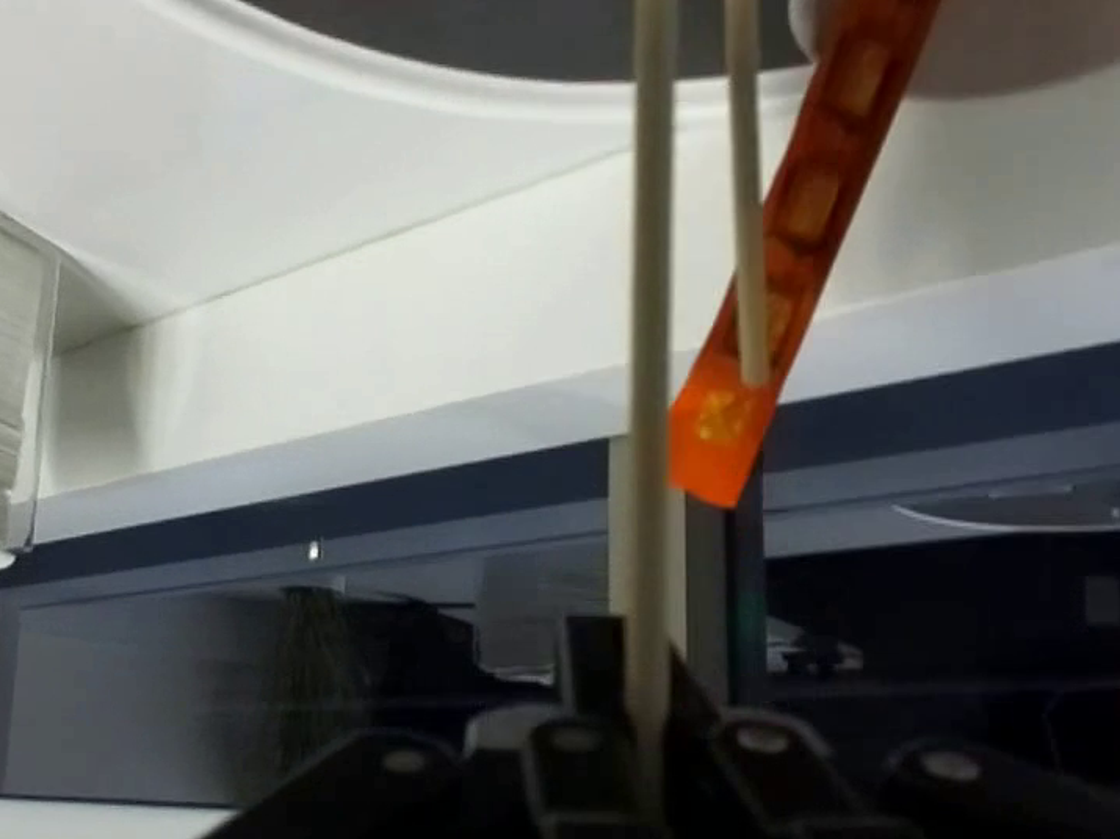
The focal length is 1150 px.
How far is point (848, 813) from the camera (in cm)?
11.1
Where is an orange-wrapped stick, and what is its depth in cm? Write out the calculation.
Position in the image: (801, 224)
Edges: (765, 227), (836, 256)
Size in the image = √((836 − 765)² + (256 − 227)²) = 77 px
Actual size ≈ 1.7 cm
Depth = focal length × actual size / size in the image = 1150 × 1.7 / 77 = 25.4 cm
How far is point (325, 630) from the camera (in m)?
1.377
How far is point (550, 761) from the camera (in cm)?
12.4
